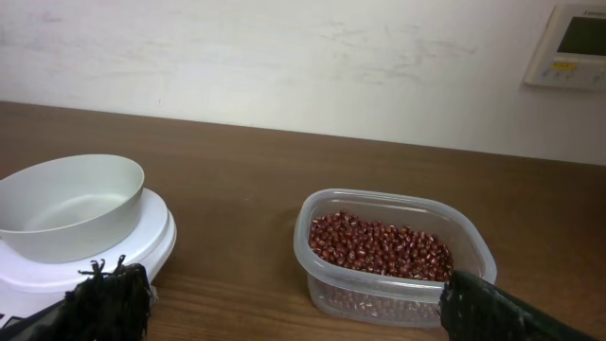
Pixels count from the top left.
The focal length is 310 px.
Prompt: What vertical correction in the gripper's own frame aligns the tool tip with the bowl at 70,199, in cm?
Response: 8.5 centimetres down

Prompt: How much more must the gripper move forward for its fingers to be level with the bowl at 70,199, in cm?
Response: 19.7 centimetres

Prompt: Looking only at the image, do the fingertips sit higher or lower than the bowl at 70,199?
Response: Lower

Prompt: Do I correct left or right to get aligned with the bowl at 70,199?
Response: Left

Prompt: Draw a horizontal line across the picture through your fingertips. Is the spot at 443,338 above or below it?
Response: Below

